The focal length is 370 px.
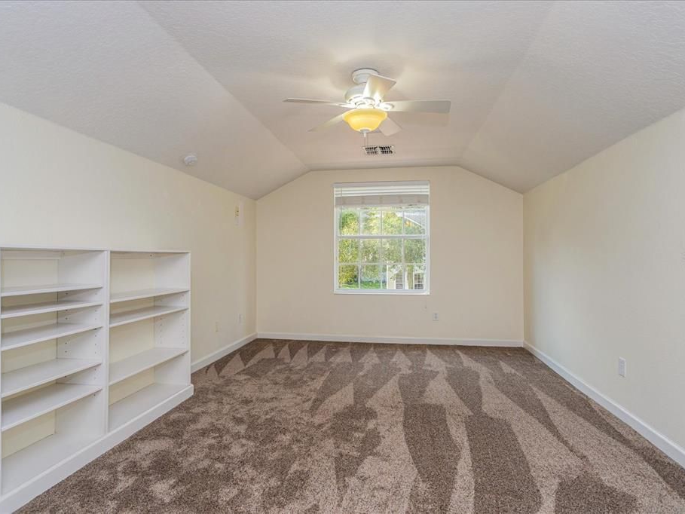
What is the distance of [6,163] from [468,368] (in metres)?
4.16

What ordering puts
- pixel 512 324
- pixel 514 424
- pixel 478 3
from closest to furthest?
pixel 478 3
pixel 514 424
pixel 512 324

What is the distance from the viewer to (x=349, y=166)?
16.9ft

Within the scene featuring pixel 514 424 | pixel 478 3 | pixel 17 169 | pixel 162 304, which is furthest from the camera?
pixel 162 304

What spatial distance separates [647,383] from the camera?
2485 mm

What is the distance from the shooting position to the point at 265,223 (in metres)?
5.53

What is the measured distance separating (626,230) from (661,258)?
15.9 inches

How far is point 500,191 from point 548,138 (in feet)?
6.46

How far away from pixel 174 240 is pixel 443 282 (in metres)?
3.41

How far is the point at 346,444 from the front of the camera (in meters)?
2.41

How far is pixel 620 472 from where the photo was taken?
6.86ft

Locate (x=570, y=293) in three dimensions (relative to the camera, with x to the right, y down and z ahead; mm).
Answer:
(2218, 354, 3641)

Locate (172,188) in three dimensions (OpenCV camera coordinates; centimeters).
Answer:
(-161, -65, 353)

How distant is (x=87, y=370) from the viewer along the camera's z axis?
237cm

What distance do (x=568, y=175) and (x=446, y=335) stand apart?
2508 mm

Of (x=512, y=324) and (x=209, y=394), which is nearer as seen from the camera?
(x=209, y=394)

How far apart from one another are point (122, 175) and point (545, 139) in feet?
11.3

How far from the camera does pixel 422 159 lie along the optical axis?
4.77 m

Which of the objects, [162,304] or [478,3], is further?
[162,304]

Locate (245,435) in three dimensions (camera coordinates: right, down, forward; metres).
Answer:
(-0.65, 1.20, 2.52)

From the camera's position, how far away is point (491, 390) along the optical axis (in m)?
3.38

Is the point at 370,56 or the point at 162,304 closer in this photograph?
the point at 370,56

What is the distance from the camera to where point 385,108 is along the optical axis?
245cm
